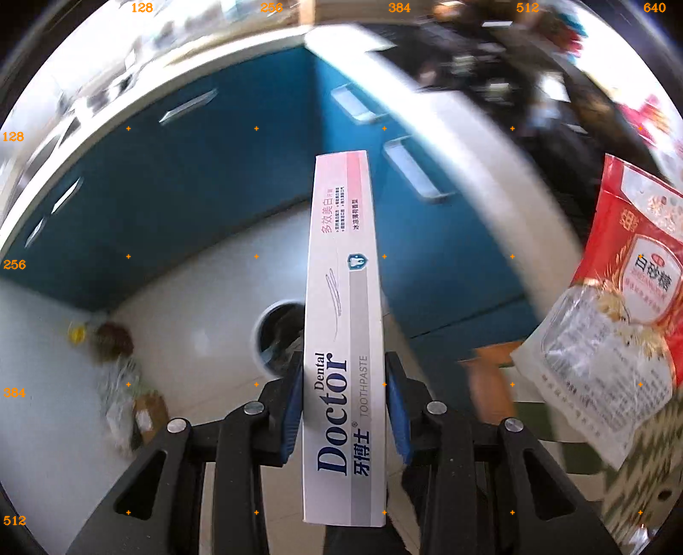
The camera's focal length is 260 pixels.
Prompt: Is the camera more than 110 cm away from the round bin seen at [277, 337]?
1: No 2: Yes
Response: 1

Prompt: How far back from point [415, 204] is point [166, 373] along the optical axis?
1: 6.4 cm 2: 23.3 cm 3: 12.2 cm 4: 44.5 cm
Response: 4

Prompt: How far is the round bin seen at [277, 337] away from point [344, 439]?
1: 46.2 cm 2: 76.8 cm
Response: 2

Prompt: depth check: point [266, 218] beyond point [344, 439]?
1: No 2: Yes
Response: 2

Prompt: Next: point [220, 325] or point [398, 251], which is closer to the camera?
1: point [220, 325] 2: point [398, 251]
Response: 2

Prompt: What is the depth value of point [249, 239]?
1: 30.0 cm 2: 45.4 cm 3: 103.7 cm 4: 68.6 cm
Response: 3

